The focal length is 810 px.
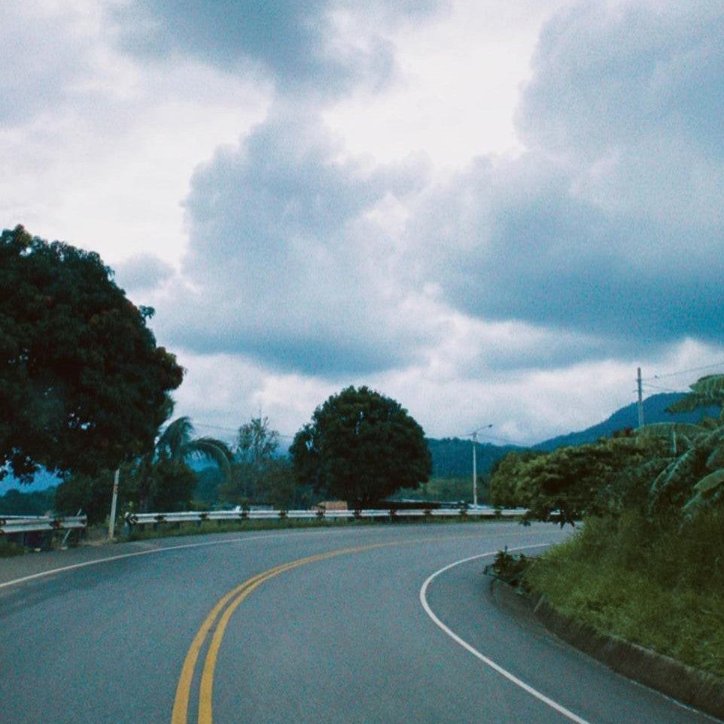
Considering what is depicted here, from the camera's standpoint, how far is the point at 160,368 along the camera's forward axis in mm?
27127

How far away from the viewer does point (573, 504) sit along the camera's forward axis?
1787 centimetres

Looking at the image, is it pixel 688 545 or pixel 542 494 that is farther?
pixel 542 494

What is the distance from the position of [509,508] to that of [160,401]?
36.2 meters

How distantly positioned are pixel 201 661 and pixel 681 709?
5156mm

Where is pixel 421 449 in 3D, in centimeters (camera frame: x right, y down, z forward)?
(393, 583, 5400)

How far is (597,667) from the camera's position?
1041cm

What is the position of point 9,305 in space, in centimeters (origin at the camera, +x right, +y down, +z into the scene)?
(-986, -157, 2263)

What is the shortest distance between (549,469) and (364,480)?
1391 inches

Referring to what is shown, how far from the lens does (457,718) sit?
7250 mm

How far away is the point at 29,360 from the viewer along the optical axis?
912 inches

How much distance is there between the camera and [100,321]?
24018mm

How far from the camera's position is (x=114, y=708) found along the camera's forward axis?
721 cm

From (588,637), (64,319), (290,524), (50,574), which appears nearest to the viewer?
(588,637)

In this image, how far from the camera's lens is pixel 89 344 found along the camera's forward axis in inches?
935

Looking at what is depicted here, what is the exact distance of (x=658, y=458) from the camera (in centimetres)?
1462

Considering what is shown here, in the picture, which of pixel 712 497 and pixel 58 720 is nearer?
pixel 58 720

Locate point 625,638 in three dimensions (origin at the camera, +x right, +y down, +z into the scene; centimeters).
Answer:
(340, 357, 1052)

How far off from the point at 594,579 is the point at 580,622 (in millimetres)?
1736

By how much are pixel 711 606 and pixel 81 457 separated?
62.2 ft

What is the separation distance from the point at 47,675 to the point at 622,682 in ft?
20.9

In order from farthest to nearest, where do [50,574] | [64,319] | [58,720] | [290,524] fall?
[290,524]
[64,319]
[50,574]
[58,720]

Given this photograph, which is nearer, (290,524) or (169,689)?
(169,689)
